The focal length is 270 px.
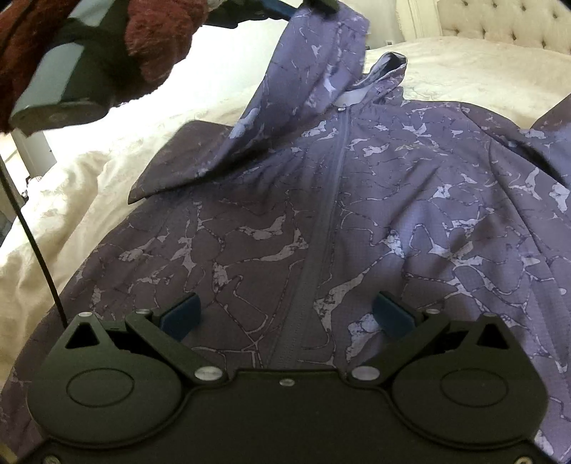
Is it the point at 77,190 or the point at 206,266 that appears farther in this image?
the point at 77,190

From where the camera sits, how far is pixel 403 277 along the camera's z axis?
4.98 inches

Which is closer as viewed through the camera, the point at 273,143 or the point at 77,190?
the point at 273,143

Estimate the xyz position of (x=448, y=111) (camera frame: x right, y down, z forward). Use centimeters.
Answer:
(19.4, -15.3, 25.5)

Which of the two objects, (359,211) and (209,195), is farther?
(209,195)

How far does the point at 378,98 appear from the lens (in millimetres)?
337

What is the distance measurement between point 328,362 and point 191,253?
4.69 inches

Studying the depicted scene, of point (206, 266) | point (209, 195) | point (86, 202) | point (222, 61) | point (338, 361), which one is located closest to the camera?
point (338, 361)

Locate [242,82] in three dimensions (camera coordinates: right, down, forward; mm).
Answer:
(-265, -874, 1296)

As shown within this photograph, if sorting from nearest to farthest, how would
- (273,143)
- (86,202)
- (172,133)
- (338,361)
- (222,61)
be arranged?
(338,361) < (273,143) < (86,202) < (172,133) < (222,61)

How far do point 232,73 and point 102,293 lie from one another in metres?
1.447

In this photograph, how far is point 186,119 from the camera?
599mm

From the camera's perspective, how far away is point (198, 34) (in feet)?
3.384

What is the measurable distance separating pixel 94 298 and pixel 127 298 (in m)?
0.044

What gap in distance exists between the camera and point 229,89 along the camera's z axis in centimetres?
128.4

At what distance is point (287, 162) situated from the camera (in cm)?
26.9

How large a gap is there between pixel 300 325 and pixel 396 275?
0.056 meters

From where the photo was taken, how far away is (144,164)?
44.1cm

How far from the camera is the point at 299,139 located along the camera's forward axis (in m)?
0.309

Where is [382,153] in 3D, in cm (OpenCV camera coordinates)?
(9.2, -8.3, 24.4)

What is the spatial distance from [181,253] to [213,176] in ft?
0.399

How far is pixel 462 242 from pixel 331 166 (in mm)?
152

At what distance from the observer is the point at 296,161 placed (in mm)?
267
